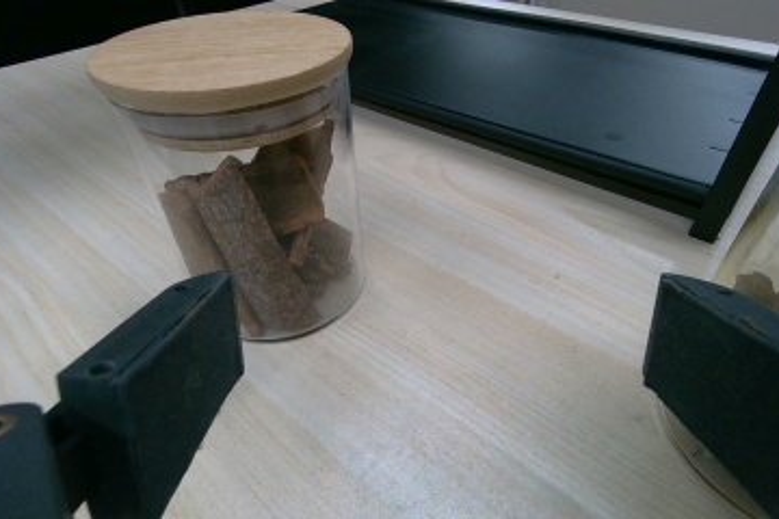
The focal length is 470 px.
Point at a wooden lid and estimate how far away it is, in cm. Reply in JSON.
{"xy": [210, 63], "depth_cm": 11.2}
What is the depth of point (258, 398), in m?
0.14
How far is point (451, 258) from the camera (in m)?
0.19
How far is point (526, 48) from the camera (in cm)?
35.2
